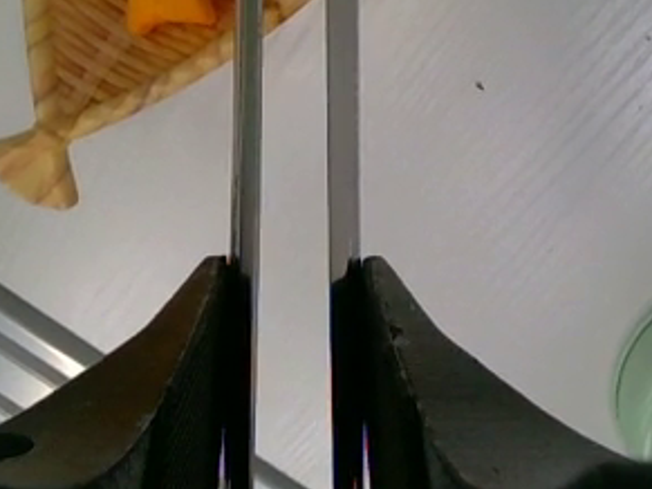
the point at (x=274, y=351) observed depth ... 0.332 m
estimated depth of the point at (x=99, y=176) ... 0.311 m
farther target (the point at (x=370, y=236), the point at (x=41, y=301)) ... the point at (x=41, y=301)
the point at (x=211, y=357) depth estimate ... 0.099 m
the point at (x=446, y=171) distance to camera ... 0.279 m
